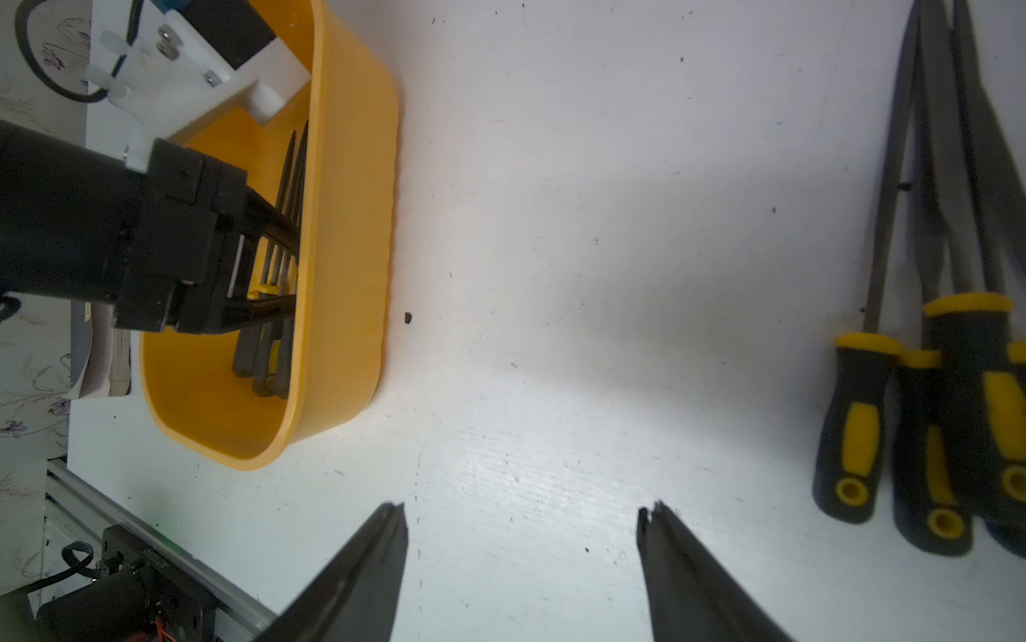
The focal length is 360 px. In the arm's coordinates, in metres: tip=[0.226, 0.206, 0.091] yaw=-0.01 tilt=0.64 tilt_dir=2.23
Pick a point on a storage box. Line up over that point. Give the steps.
Storage box: pixel (351, 223)
Going straight down, the gripper lands at: (590, 438)
Offset right in the image ≈ -0.115 m
Offset up in the image ≈ 0.099 m
Image right, in the arm's axes = (cos(yaw), sin(yaw)) = (cos(-0.01), sin(-0.01)) = (1.000, -0.010)
Image up, in the arm's axes = (-sin(yaw), cos(yaw)) = (0.010, 1.000)
Move = offset right × image right + offset up × image up = -0.115 × (1.000, -0.010) + 0.099 × (0.010, 1.000) = (-0.114, 0.100) m
Goal = tip + move = (0.226, 0.206) + (-0.114, 0.100) = (0.112, 0.306) m
Length of the move = √((-0.114)² + 0.100²) = 0.152 m
Lined up before the move (within 0.02 m)? 0.152 ≥ 0.02, so no
